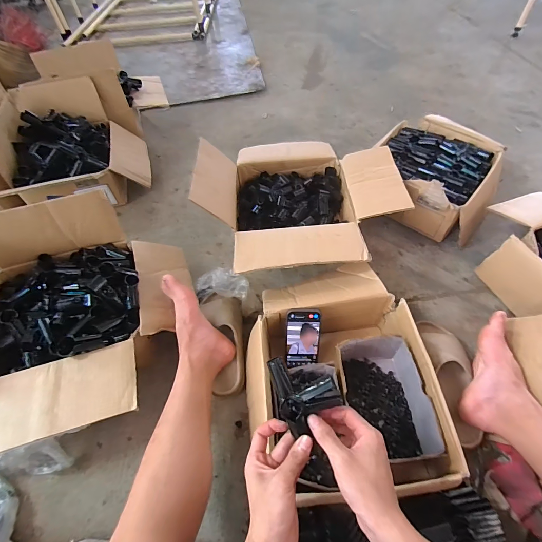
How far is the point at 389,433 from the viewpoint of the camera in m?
0.590

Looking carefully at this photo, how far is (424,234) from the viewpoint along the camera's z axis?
35.34 inches

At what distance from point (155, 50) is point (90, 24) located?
75.7 cm

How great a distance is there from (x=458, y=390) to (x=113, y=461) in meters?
0.694

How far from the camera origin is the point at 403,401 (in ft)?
2.056

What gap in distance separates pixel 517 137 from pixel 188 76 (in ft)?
4.876

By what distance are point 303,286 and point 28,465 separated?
0.652 meters

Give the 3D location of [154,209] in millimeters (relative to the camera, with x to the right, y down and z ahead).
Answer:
(-373, -198, 984)

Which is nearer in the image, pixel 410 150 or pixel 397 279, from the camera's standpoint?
pixel 397 279

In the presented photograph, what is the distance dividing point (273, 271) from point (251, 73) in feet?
3.989

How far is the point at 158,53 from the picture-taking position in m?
1.682

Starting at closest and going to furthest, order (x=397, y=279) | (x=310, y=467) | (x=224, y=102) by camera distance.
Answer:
(x=310, y=467) < (x=397, y=279) < (x=224, y=102)

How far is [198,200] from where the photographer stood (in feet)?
2.308

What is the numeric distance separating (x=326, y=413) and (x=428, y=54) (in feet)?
6.789

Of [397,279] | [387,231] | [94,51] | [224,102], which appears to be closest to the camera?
[397,279]

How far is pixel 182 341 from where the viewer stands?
625 mm

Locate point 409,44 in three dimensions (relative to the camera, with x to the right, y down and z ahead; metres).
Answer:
(0.800, -1.303, 1.773)

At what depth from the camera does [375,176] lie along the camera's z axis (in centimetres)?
84.3

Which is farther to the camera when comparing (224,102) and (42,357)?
(224,102)

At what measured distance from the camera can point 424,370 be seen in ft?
1.862

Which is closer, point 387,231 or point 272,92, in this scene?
point 387,231

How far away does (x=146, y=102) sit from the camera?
1.166 metres

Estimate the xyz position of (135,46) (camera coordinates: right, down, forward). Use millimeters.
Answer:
(-753, -1242, 1706)
